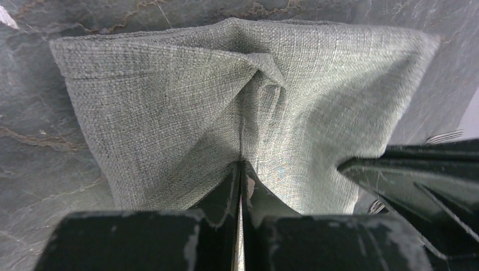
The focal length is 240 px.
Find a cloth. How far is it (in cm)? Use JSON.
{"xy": [280, 94], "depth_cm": 12.6}
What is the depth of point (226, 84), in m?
0.107
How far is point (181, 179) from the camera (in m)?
0.121
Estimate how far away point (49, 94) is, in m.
0.085
